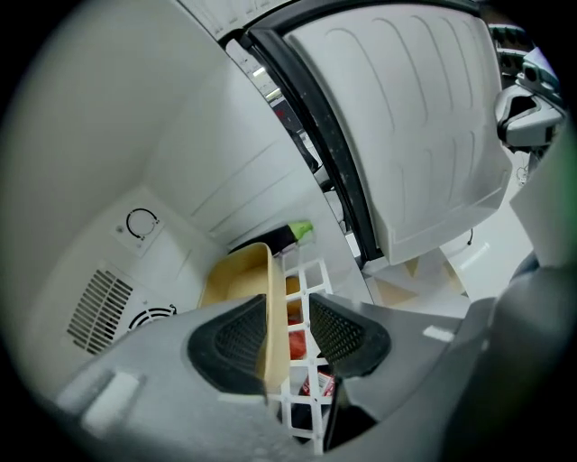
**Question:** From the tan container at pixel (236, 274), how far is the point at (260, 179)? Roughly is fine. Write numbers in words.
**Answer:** fifteen centimetres

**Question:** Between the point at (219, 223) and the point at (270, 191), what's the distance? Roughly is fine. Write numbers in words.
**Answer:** ten centimetres

